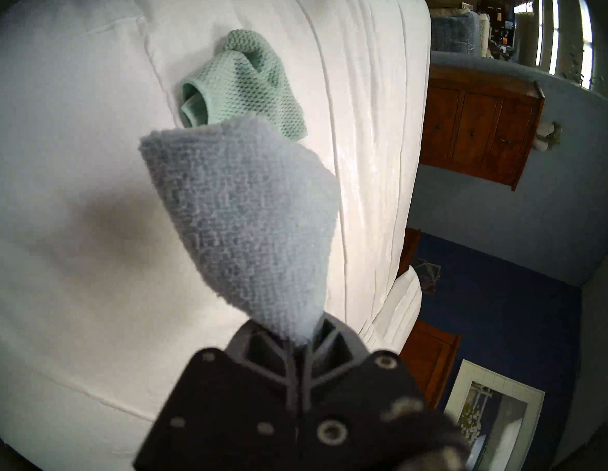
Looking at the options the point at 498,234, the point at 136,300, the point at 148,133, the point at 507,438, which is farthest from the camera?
the point at 498,234

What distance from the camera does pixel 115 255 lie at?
0.186m

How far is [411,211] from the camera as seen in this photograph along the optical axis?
2.603 metres

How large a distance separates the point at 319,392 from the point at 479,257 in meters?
2.918

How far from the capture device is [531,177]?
1.730 meters

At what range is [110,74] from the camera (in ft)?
0.487

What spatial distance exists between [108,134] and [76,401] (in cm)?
23.6

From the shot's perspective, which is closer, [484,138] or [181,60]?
[181,60]

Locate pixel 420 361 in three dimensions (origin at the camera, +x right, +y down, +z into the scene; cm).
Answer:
(85.6, 91.7, 174.1)

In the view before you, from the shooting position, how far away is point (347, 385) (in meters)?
0.064

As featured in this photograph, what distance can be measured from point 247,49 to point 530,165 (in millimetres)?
2347

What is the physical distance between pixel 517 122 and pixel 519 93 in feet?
0.557

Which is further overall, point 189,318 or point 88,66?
point 189,318

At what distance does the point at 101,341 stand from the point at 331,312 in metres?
0.570

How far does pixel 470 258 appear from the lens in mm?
2399

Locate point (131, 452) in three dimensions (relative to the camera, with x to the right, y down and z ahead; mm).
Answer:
(-218, 277, 244)

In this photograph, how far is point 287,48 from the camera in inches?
10.89

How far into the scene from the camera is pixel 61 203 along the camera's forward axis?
0.144 metres

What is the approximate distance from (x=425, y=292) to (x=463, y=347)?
0.507m

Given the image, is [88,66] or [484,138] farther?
[484,138]

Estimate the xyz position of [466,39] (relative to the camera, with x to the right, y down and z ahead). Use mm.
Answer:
(1875, -2249, 2420)

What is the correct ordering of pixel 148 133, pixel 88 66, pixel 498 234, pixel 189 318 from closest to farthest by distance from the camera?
pixel 88 66 < pixel 148 133 < pixel 189 318 < pixel 498 234

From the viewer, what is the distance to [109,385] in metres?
0.202
